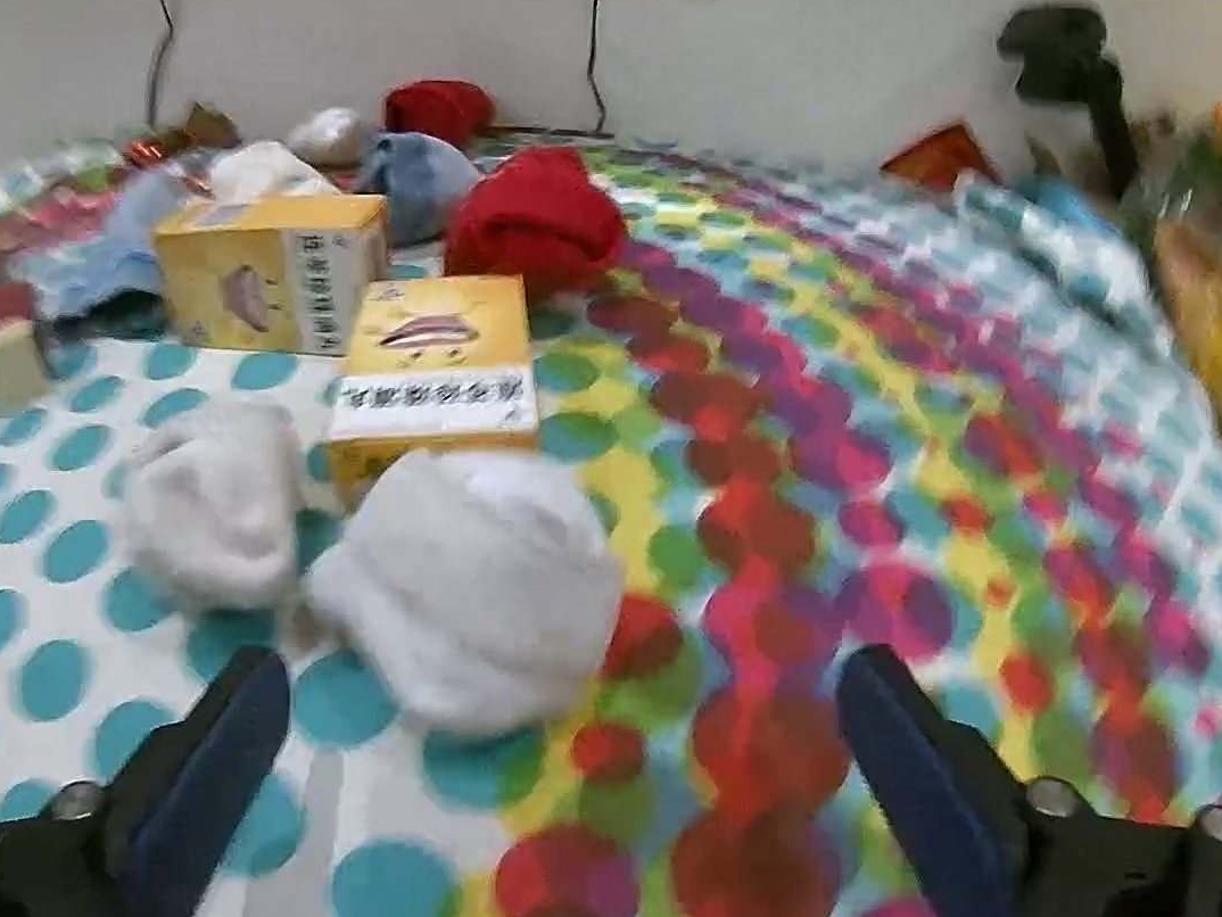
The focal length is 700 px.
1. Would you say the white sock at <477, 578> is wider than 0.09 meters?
Nope
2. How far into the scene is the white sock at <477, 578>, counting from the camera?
Approximately 117 millimeters
